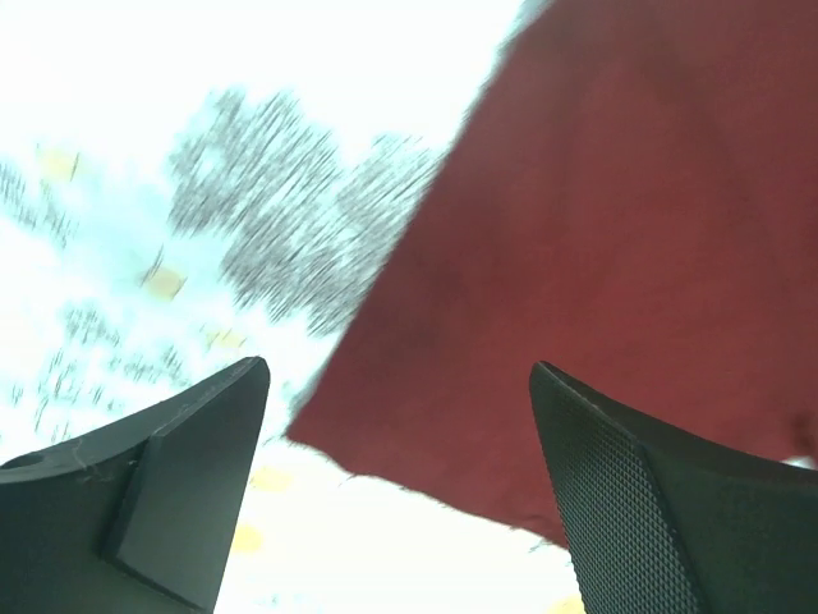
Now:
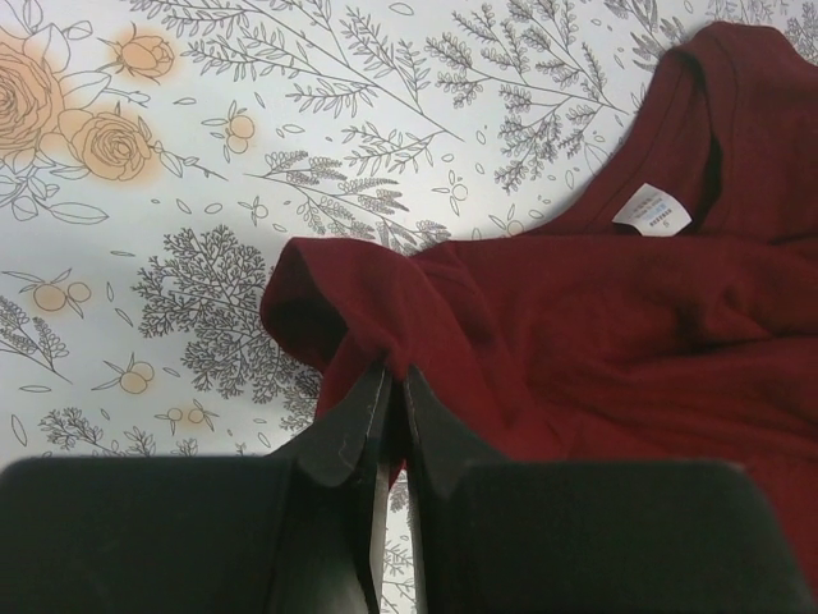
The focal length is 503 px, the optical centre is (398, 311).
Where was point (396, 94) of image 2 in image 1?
out of view
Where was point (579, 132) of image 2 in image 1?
out of view
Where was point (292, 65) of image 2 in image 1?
out of view
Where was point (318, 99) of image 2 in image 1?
out of view
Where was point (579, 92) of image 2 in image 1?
out of view
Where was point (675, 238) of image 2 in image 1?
out of view
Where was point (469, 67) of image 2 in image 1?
out of view
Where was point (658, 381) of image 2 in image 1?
out of view
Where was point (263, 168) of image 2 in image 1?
out of view
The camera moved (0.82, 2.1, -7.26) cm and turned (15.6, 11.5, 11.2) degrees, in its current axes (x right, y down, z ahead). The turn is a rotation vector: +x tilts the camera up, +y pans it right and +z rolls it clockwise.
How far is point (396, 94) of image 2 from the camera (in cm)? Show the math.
In image 1: out of view, so can't triangulate
Depth ≈ 23.4 cm
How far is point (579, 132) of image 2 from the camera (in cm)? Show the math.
In image 1: out of view, so can't triangulate
Depth ≈ 26.6 cm
